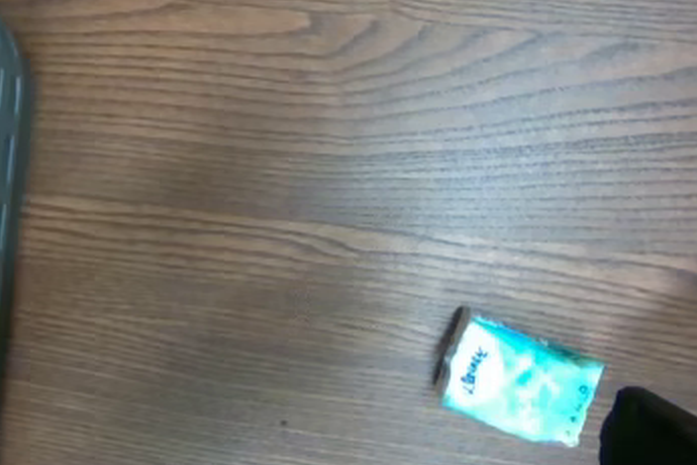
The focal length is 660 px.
- Quick one: is the teal packet located at (520, 383) under 3 inches wide?
- Yes
- Sanity check: how long is the teal packet located at (520, 383) really, in inches?
- I'd say 3.0 inches.
